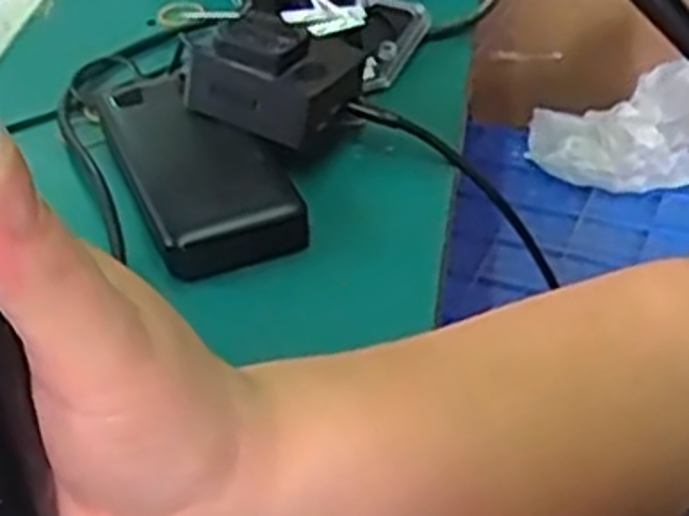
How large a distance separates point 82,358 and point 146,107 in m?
0.418

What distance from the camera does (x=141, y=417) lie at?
233mm

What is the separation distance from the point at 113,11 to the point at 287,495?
592 millimetres

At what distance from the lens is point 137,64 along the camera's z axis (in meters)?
0.693

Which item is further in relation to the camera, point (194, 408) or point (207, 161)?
point (207, 161)

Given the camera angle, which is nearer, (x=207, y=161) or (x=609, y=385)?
(x=609, y=385)

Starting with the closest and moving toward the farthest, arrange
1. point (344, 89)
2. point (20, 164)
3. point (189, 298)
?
point (20, 164) < point (189, 298) < point (344, 89)

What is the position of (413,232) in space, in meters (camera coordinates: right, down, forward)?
(0.035, -0.013, 0.559)

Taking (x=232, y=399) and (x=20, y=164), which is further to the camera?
(x=232, y=399)

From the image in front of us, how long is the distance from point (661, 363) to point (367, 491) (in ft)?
0.335

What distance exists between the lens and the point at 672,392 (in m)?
0.330

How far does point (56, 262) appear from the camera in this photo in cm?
20.6

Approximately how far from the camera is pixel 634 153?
1.194 meters

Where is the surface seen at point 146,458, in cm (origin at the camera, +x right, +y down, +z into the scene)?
(-4.3, 4.4, 23.9)

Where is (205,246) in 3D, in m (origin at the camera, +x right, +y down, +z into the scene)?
(-0.067, -0.006, 0.531)

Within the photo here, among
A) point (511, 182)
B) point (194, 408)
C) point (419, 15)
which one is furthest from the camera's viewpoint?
point (511, 182)

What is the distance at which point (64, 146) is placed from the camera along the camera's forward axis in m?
0.643

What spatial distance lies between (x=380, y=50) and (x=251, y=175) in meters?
0.147

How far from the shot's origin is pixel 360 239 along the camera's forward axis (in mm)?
555

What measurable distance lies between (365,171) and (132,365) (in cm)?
38.3

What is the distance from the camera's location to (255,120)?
58.7cm

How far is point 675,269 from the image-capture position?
14.31 inches

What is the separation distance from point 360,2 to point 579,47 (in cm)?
84.1
